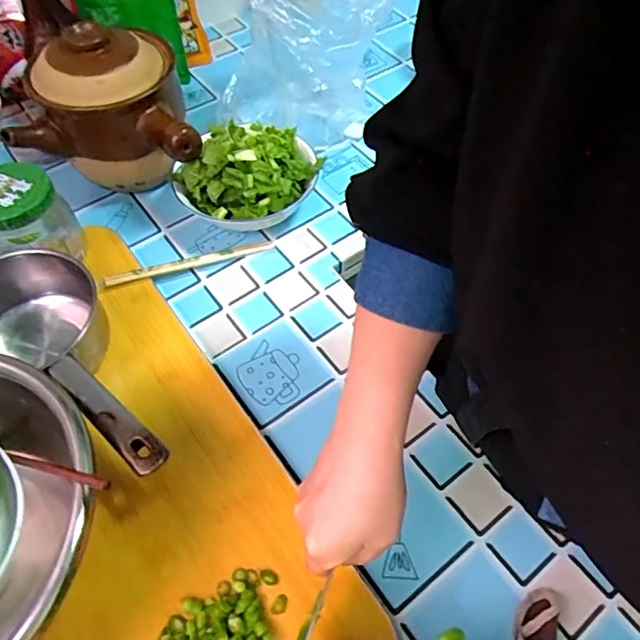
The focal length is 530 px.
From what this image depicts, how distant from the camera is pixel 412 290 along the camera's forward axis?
0.322 metres

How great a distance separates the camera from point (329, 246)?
2.170 ft

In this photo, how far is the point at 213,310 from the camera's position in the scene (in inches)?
24.28

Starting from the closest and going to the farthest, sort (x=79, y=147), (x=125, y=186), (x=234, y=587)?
(x=234, y=587), (x=79, y=147), (x=125, y=186)

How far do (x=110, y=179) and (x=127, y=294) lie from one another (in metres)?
0.178

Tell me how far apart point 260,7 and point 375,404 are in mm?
503

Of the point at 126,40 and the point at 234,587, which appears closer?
the point at 234,587

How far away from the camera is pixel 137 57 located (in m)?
0.617

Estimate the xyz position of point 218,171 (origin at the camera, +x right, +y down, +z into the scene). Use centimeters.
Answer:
(-11.7, -17.0, 60.7)

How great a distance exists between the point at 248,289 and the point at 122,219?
0.670 ft

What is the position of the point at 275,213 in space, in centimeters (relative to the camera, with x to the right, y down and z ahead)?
(-5.3, -12.8, 63.2)

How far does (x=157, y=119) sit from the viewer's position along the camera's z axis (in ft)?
1.956

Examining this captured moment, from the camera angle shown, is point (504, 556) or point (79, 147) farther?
point (79, 147)

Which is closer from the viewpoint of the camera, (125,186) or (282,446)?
(282,446)

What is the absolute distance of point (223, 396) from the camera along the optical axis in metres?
0.542

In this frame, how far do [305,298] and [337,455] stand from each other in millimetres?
297

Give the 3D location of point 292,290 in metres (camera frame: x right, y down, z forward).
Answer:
(-0.033, -0.035, 0.626)

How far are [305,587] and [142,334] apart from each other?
1.011ft

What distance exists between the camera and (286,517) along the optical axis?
0.468 meters

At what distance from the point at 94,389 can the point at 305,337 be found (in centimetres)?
22.1

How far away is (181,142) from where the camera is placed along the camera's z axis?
1.930 ft

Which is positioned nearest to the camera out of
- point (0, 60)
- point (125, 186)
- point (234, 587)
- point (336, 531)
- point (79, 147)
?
point (336, 531)

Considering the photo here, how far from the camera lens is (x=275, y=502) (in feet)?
1.559
